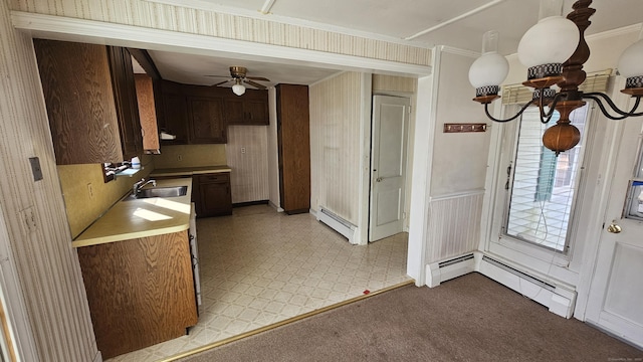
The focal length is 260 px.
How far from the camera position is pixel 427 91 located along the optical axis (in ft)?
8.02

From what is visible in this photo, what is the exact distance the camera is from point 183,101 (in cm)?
450

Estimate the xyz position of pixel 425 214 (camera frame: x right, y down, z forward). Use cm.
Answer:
(104, 34, 258)

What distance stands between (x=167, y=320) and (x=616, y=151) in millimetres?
3627

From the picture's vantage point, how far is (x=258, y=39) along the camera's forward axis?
1.69m

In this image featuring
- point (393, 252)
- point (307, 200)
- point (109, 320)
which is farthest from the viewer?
point (307, 200)

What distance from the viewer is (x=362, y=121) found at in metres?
3.41

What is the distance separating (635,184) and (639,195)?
83mm

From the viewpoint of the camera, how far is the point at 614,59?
75.9 inches

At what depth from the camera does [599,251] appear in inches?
80.8

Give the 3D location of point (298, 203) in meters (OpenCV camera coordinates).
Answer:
(-0.44, 0.44, 5.00)

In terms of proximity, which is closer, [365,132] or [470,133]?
[470,133]

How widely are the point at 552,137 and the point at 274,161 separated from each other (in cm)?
451

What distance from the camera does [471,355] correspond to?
6.05 feet

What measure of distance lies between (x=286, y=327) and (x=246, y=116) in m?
4.01

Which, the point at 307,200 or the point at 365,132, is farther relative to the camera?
the point at 307,200

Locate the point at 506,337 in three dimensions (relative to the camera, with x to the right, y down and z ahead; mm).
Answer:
(1436, 1210, 2002)

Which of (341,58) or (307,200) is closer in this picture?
(341,58)

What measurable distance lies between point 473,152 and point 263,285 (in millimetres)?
2607

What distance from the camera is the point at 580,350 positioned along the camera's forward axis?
1876 millimetres

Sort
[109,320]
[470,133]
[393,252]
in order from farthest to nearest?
[393,252] → [470,133] → [109,320]

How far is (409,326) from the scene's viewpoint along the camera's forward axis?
2.12 m

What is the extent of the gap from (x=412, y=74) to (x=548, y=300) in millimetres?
2361
